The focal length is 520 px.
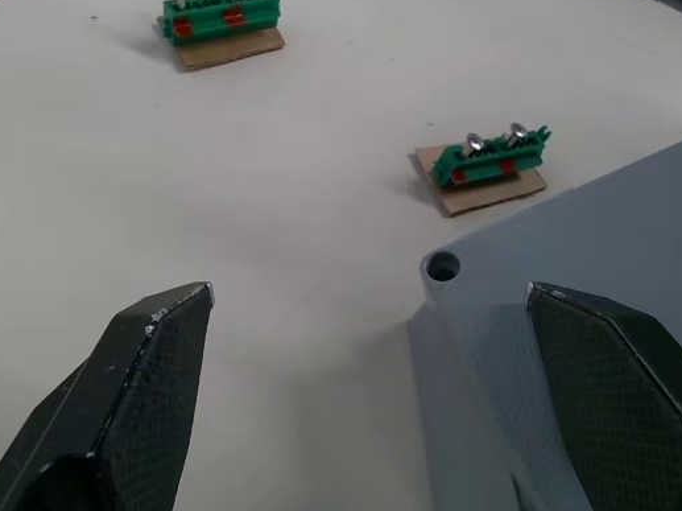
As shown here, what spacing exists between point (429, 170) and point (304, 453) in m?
0.112

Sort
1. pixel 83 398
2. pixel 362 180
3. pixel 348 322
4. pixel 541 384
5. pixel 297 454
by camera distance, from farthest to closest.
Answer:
pixel 362 180 → pixel 348 322 → pixel 297 454 → pixel 541 384 → pixel 83 398

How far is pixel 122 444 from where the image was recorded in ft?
0.197

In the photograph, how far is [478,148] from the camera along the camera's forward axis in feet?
0.590

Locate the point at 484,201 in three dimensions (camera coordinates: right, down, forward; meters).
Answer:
(0.053, -0.020, 0.194)

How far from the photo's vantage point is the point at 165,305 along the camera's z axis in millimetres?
80

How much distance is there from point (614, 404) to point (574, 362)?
12 mm

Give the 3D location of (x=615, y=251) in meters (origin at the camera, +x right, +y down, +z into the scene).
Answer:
(0.056, -0.001, 0.108)

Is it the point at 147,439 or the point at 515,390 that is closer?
the point at 147,439

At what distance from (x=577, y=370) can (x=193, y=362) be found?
6.3 centimetres

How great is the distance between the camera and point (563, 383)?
87 mm

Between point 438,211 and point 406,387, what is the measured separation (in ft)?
0.222

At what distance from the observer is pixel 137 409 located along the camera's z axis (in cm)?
6.4

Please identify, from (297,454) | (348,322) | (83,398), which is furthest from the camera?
(348,322)

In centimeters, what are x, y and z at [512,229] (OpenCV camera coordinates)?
(3.6, -0.6, 11.1)

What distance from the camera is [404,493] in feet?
0.446

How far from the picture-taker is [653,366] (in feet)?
0.223

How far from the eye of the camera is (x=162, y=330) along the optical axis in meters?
0.074

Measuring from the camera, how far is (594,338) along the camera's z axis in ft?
0.259

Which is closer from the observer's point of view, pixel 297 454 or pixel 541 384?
pixel 541 384

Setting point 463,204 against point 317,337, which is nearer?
point 317,337

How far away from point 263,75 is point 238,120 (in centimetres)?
2.7

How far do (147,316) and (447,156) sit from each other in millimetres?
135
